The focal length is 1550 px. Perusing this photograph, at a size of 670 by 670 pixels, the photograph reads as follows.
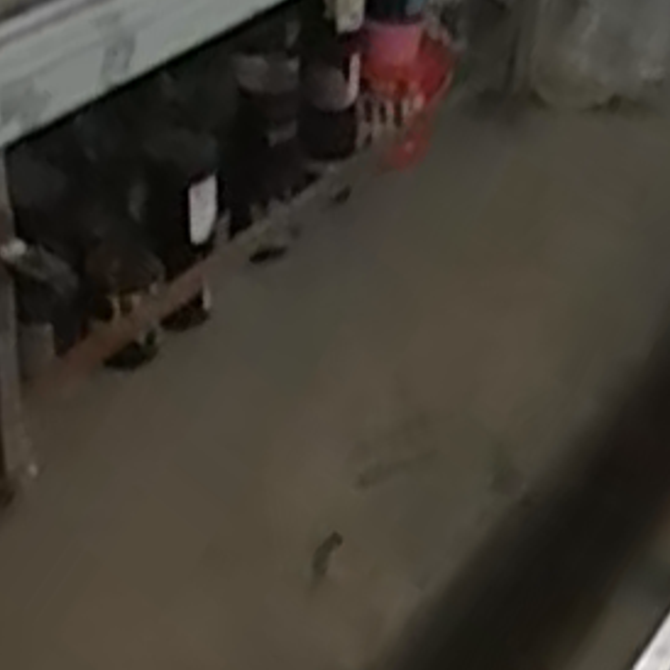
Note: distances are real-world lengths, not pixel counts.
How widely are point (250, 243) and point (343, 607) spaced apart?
2.002 ft

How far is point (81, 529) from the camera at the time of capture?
6.488 feet

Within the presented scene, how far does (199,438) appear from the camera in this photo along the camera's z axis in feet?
7.00

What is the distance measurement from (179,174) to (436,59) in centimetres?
65.9

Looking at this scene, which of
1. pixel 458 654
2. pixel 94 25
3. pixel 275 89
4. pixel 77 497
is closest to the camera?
pixel 94 25

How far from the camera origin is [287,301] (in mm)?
2413

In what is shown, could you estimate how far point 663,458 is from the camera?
2.29 meters

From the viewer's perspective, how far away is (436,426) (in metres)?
2.10

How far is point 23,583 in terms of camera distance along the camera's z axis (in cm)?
191.9

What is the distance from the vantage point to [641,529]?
82.58 inches

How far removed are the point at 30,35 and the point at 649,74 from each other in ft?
4.94

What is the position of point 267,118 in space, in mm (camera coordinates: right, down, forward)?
(-98, -314, 2240)

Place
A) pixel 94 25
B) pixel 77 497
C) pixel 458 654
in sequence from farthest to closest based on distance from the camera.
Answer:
pixel 77 497 → pixel 458 654 → pixel 94 25

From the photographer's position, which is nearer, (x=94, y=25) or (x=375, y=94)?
(x=94, y=25)

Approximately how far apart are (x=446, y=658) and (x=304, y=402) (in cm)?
65.3

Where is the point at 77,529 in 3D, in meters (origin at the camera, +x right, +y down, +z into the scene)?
(-0.326, 0.245, 1.978)

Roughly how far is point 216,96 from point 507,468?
643 mm

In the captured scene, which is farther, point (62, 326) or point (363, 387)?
point (363, 387)

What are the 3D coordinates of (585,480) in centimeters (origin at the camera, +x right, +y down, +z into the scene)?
(35.5, 20.6, 219.2)

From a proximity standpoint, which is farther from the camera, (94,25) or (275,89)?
(275,89)

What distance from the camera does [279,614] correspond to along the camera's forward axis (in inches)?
73.90

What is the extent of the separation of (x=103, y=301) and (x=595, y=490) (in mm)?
729

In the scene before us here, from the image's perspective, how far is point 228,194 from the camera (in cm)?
214.4
